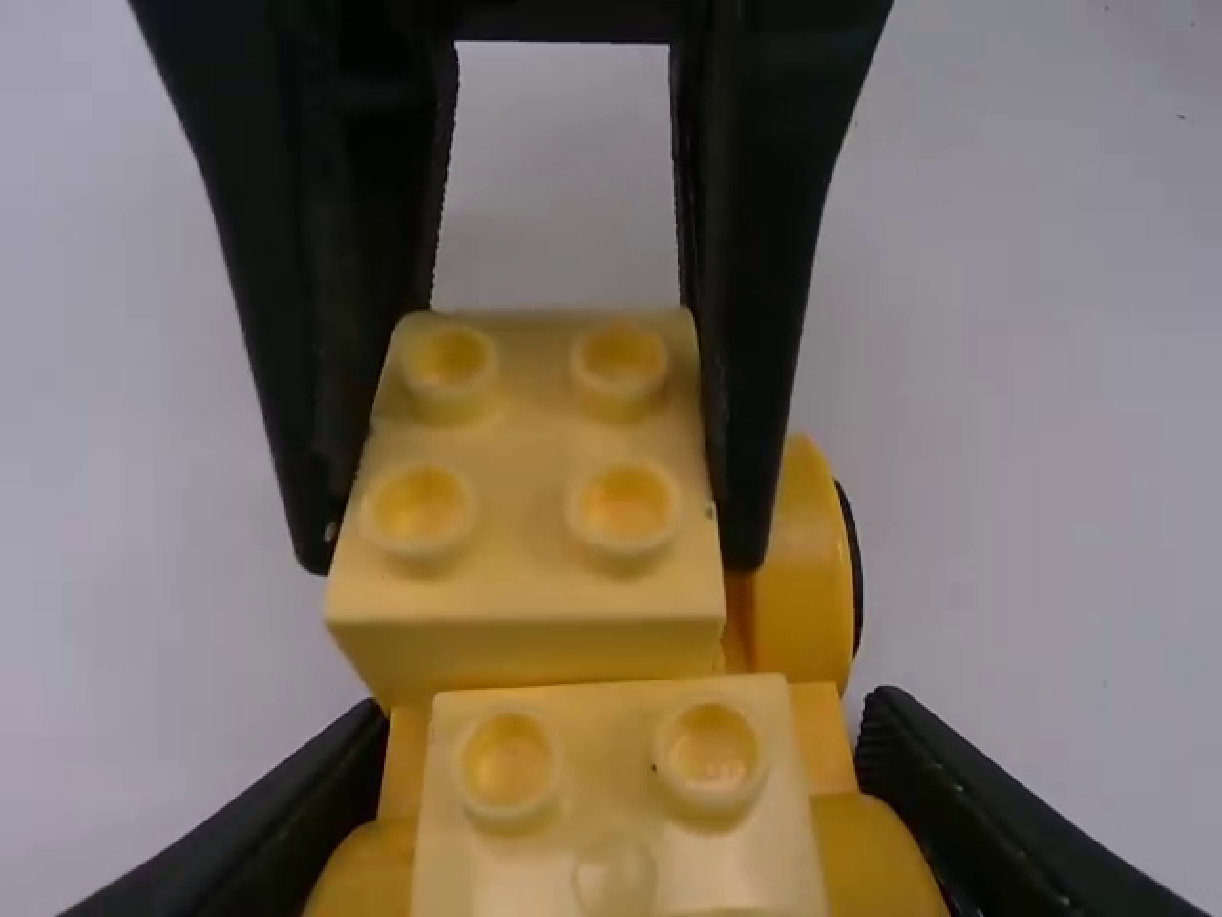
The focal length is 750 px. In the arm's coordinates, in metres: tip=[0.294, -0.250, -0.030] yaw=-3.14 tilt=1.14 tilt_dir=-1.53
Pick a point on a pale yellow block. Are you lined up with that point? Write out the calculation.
Pale yellow block: at (526, 595)
Going straight down, the gripper lands at: (631, 736)
Error right in the picture ≈ -0.006 m
Error up in the picture ≈ -0.001 m
Picture right, in the arm's axes = (cos(yaw), sin(yaw)) = (cos(-3.14), sin(-3.14)) = (-1.000, -0.002)
Picture up, in the arm's axes = (-sin(yaw), cos(yaw)) = (0.002, -1.000)
Move = error right × picture right + error up × picture up = -0.006 × (-1.000, -0.002) + (-0.001) × (0.002, -1.000) = (0.006, 0.001) m
Target = tip + move = (0.294, -0.250) + (0.006, 0.001) = (0.300, -0.249) m
Distance to move = √(0.006² + 0.001²) = 0.006 m
Lined up (within 0.02 m)? 0.006 < 0.02, so yes
